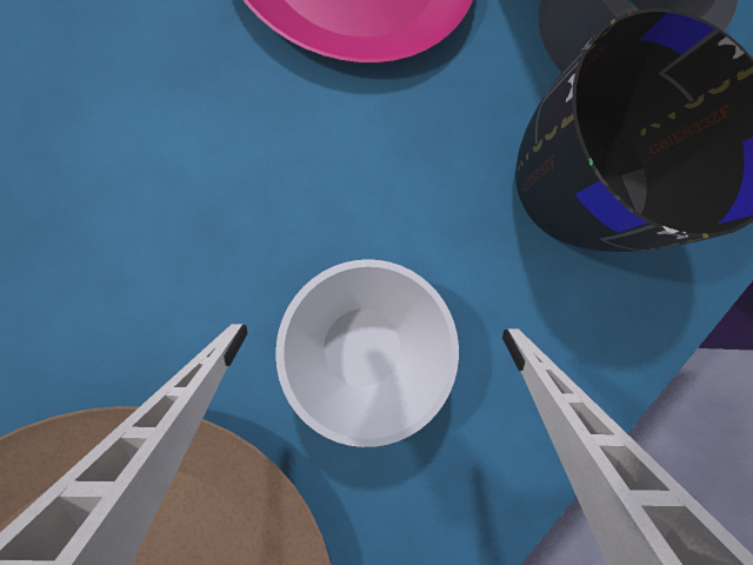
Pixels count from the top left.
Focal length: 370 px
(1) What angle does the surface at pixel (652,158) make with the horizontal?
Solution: approximately 69°
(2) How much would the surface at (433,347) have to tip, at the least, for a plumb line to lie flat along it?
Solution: approximately 29°
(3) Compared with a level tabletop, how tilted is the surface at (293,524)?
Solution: approximately 26°
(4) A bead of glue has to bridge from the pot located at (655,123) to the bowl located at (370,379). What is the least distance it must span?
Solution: approximately 8 cm
